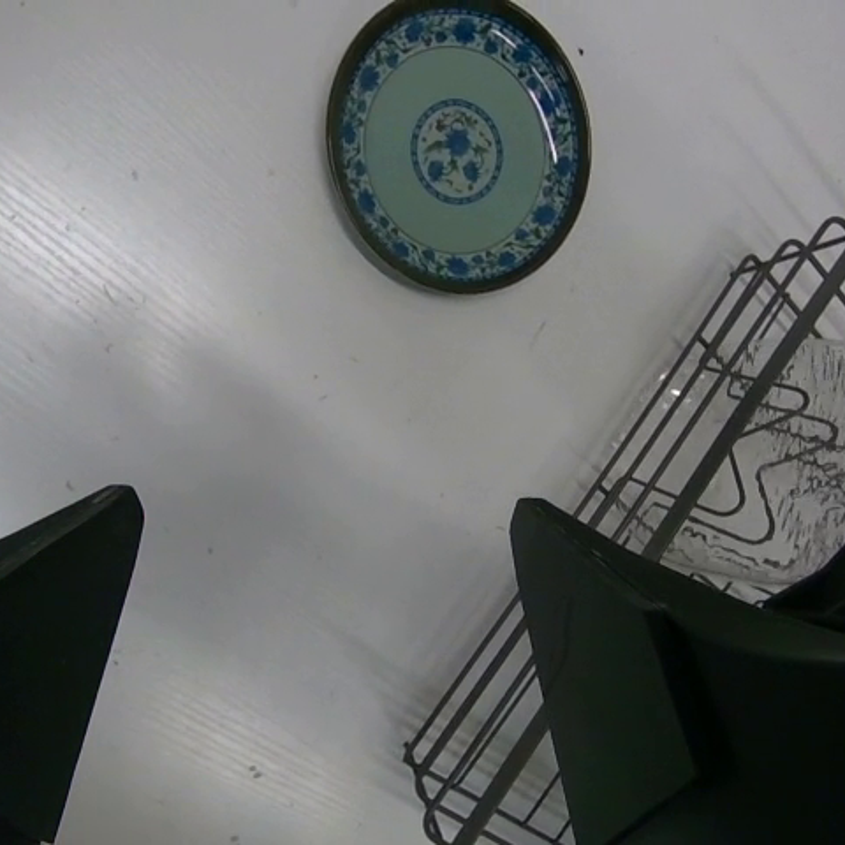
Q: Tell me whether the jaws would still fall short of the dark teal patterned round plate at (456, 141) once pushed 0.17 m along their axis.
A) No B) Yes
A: B)
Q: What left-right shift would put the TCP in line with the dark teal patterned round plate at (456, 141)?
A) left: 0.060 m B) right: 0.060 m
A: B)
